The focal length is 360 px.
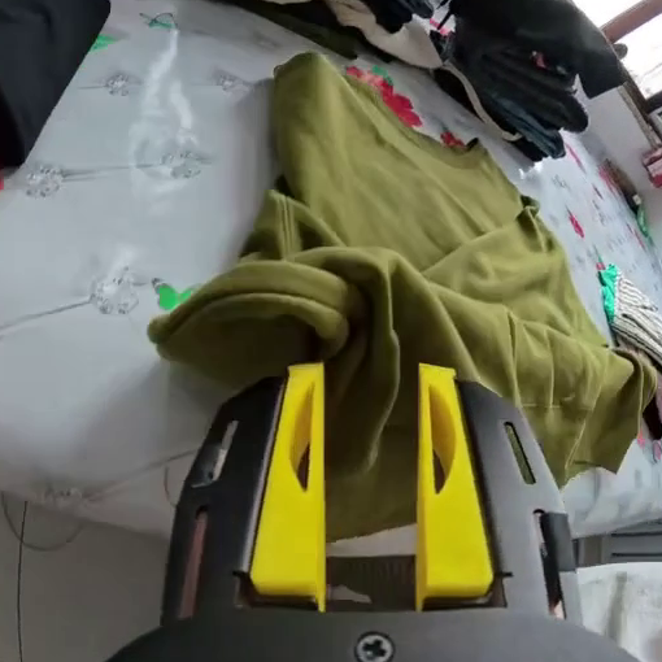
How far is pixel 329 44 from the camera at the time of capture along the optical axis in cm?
56.5

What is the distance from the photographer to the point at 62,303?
0.234 metres

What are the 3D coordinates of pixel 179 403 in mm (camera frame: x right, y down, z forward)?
(-111, 50, 252)

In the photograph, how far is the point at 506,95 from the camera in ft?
2.470

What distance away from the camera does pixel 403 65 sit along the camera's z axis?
706 mm

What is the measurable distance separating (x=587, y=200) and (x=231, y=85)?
1342 mm

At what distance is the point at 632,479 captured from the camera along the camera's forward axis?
0.573m

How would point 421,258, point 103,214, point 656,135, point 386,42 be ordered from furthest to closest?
point 656,135, point 386,42, point 421,258, point 103,214

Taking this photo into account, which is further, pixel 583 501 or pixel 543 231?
pixel 543 231

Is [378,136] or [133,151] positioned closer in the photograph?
[133,151]

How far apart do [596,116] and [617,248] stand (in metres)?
1.259

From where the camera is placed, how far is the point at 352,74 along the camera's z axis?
52.5cm

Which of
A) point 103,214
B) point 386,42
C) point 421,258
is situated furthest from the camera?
point 386,42

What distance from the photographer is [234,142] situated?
1.233 ft

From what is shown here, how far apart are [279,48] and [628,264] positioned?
61.54 inches

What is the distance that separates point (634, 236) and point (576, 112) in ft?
4.376

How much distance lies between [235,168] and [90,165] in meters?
0.147

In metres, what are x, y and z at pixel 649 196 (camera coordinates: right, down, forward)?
(2.258, -1.061, 1.909)

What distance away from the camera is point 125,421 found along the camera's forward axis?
0.753ft

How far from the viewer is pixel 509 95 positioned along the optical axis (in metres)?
0.750

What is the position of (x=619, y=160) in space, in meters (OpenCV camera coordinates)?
(1.929, -1.253, 1.866)

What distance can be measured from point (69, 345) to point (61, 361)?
1.2cm

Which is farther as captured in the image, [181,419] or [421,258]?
[421,258]
